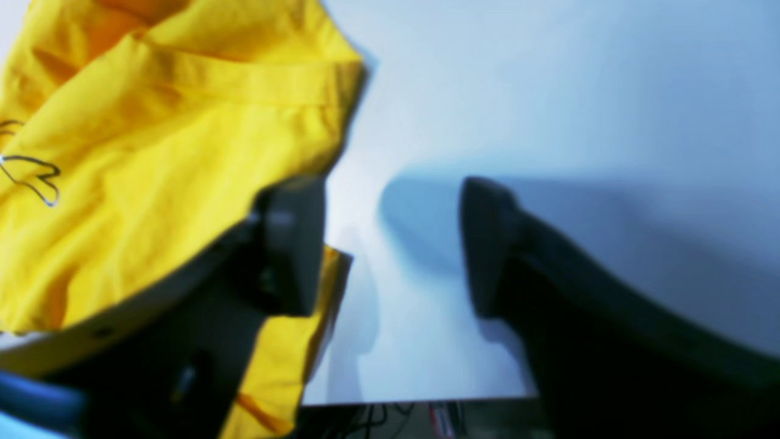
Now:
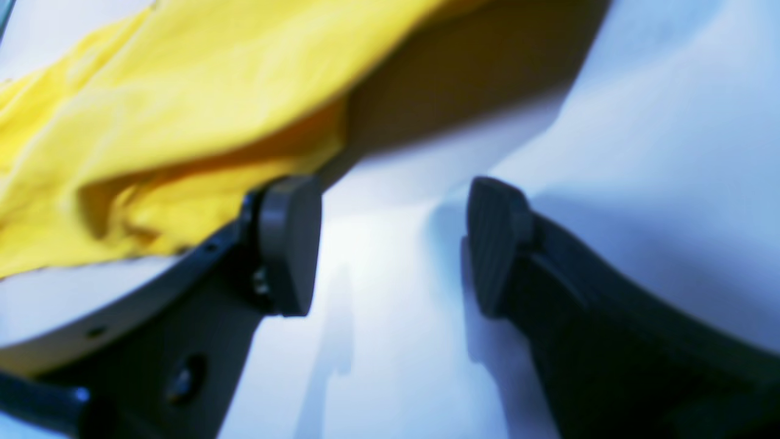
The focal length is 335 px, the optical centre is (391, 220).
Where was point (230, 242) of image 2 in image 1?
on the gripper
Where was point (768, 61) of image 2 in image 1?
out of view
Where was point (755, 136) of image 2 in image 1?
out of view
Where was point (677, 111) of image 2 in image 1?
out of view
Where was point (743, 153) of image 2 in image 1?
out of view
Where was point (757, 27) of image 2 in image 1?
out of view
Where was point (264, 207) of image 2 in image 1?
on the gripper
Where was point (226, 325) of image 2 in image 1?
on the gripper
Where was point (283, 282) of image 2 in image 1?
on the gripper
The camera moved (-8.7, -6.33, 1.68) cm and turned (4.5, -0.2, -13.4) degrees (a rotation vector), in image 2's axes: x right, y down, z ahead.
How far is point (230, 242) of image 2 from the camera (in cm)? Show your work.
In image 1: it moves with the camera, so can't triangulate
Estimated depth ≈ 7.8 cm
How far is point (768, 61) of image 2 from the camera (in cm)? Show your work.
In image 1: out of view, so can't triangulate
Estimated depth ≈ 11.1 cm
